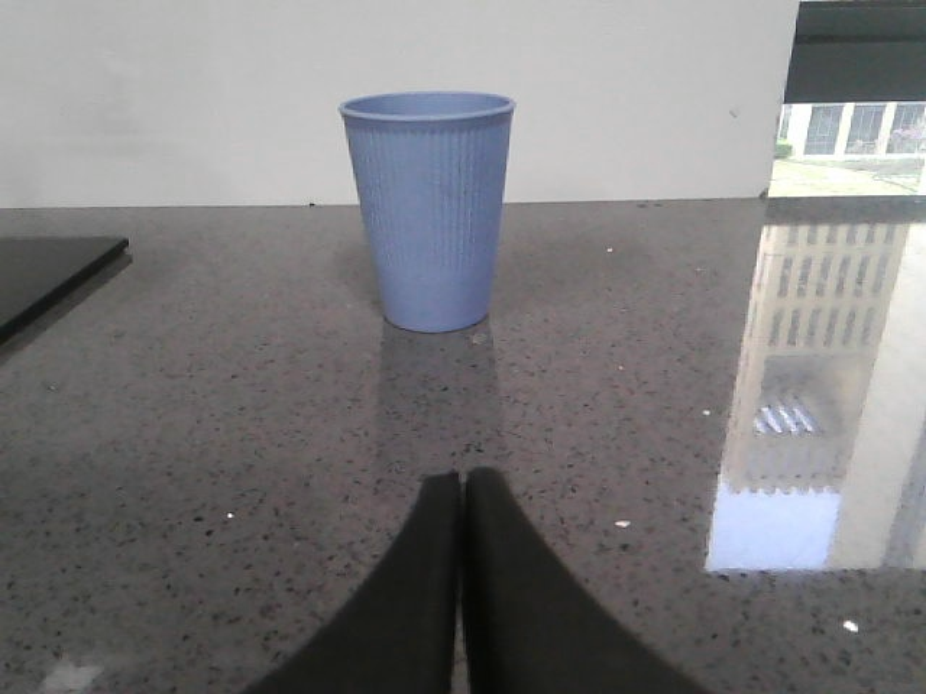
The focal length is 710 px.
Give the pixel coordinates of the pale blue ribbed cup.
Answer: (428,211)
